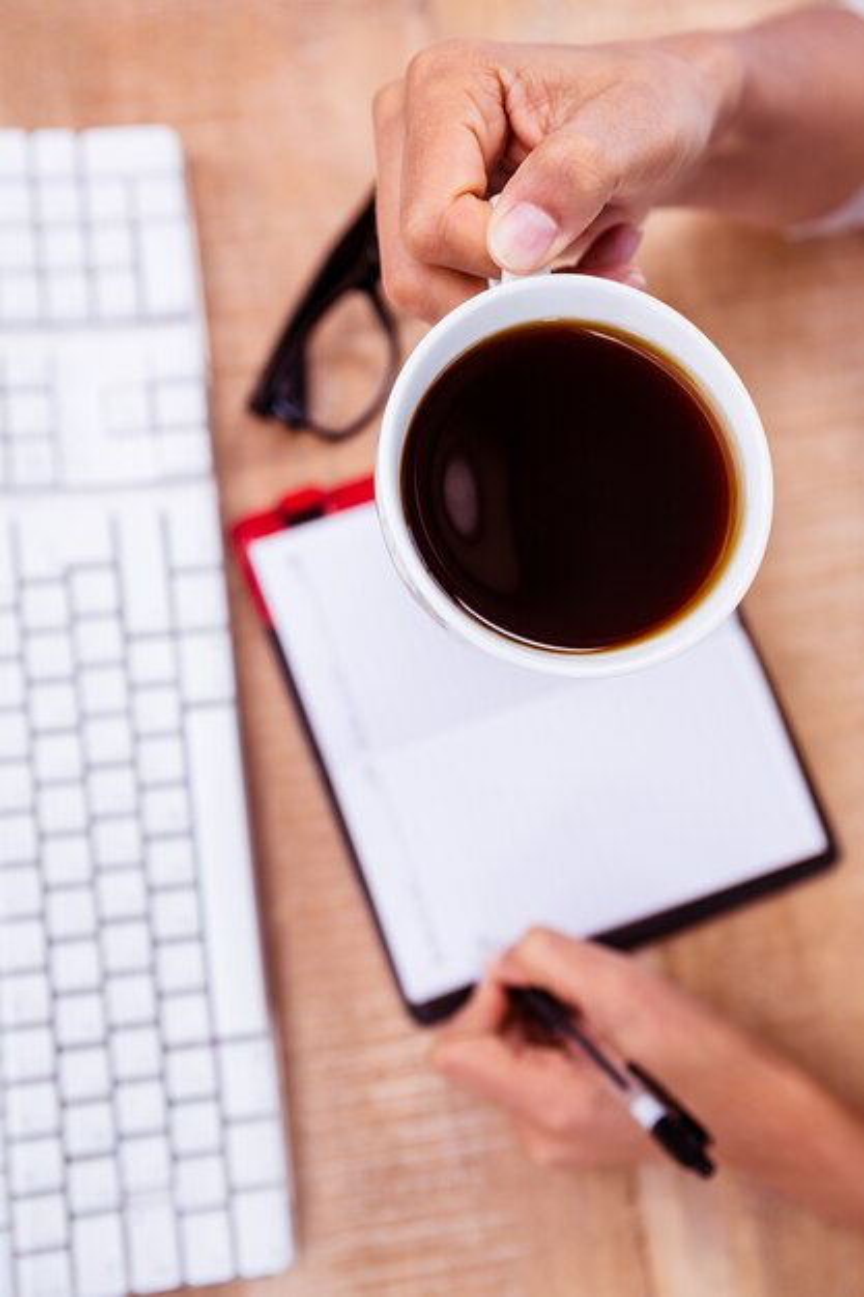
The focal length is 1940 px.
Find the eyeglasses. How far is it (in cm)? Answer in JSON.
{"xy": [309, 318], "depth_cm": 65.7}
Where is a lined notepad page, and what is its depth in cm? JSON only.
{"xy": [521, 767], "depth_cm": 65.5}
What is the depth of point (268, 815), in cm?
65.4
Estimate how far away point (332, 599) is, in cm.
65.3
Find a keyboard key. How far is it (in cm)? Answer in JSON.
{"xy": [224, 871], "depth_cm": 62.6}
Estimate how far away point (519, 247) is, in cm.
49.4
